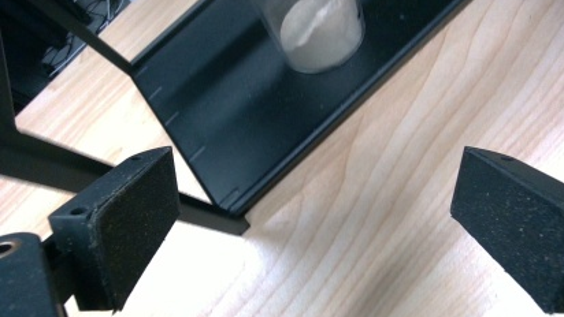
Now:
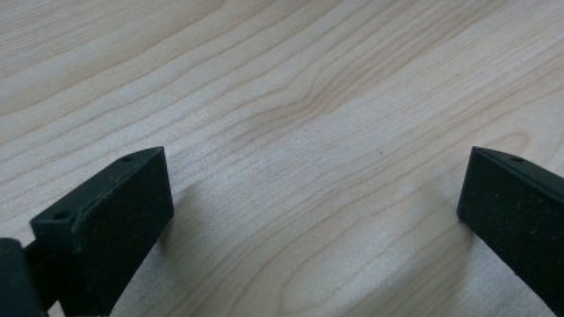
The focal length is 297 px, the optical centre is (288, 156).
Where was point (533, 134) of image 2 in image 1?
out of view
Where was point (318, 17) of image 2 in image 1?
[314, 268]
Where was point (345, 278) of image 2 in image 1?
out of view
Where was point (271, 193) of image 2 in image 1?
out of view
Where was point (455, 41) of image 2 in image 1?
[430, 279]
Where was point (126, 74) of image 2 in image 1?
out of view
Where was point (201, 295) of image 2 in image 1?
out of view
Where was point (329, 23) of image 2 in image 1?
[323, 275]
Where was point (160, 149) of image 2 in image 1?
on the gripper
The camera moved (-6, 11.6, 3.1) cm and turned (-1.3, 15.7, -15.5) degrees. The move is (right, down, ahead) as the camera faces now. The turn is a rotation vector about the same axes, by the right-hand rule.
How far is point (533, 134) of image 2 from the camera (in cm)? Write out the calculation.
Match in image 1: out of view, so can't triangulate
Estimated depth ≈ 10.6 cm
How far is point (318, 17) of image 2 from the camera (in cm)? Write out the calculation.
Match in image 1: (314, 268)
Lens distortion: small
Without the rotation = (314, 268) rotated by (1.3, -15.7, 15.5) degrees = (202, 255)
Parallax in y = 255 − 17 = 238 px
Pixels from centre = 255 − 156 = 99 px
Depth = (focal length × move down − pixels from centre × move ahead) / parallax = (297 × 11.6 − 99 × 3.1) / 238 = (3445.2 − 306.9) / 238 = 3138.3 / 238 = 13.2 cm
